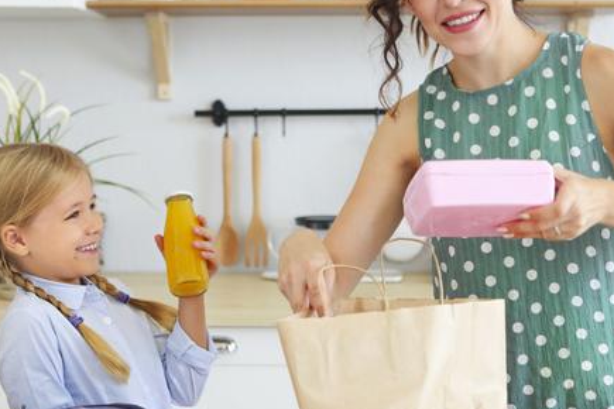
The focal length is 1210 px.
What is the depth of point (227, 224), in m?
3.256
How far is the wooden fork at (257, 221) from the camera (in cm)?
325.2
